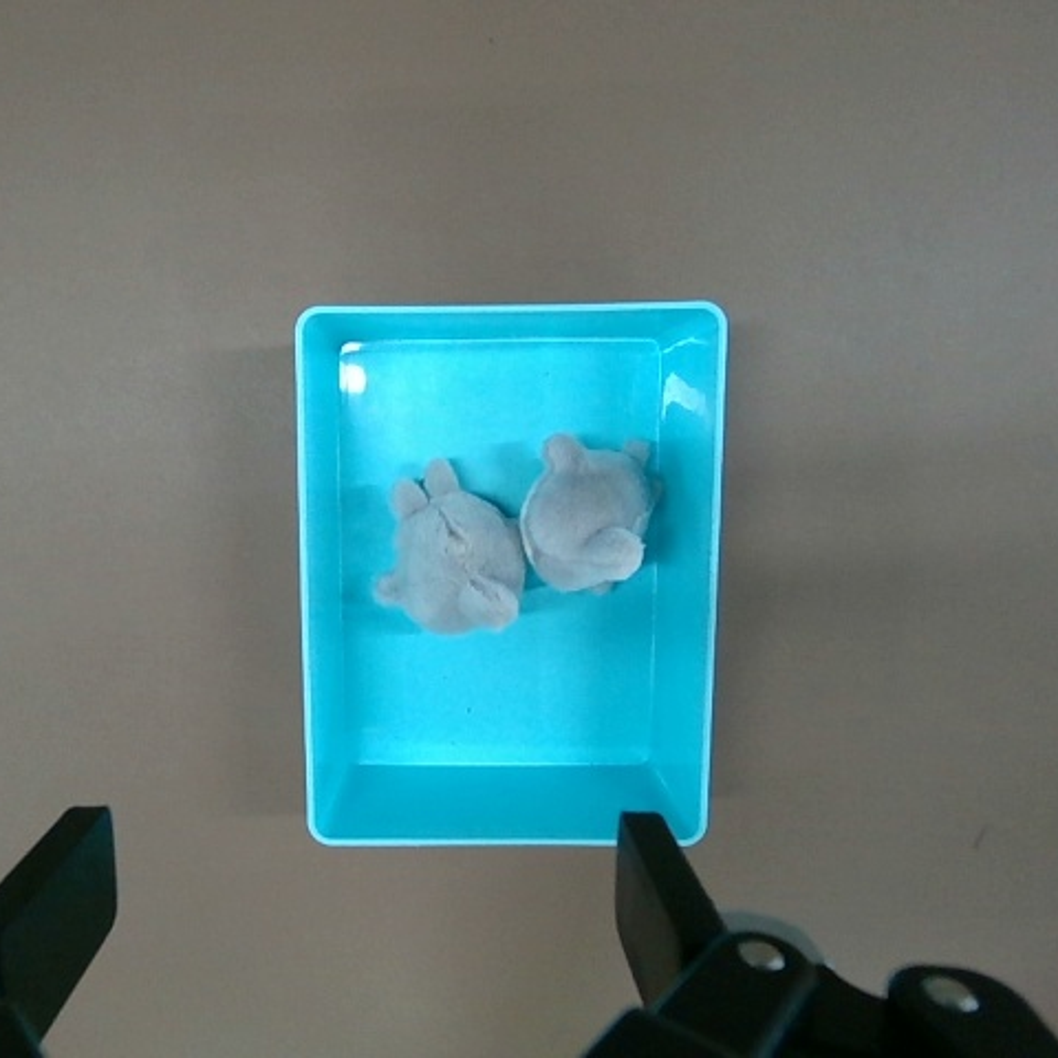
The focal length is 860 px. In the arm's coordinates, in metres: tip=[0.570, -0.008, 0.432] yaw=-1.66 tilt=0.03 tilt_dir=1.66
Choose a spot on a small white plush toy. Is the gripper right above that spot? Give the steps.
Small white plush toy: pixel (459, 578)
Where the gripper would land: (418, 582)
Gap right in the picture ≈ 0.025 m
Gap up in the picture ≈ 0.003 m
Picture right, in the arm's axes = (cos(yaw), sin(yaw)) = (cos(-1.66), sin(-1.66)) = (-0.089, -0.996)
Picture up, in the arm's axes = (-sin(yaw), cos(yaw)) = (0.996, -0.089)
Move = gap right × picture right + gap up × picture up = 0.025 × (-0.089, -0.996) + 0.003 × (0.996, -0.089) = (0.001, -0.025) m
New position = tip + move = (0.570, -0.008) + (0.001, -0.025) = (0.571, -0.033) m
Length of the move = √(0.001² + (-0.025)²) = 0.025 m
Lined up (within 0.02 m)? 0.025 ≥ 0.02, so no
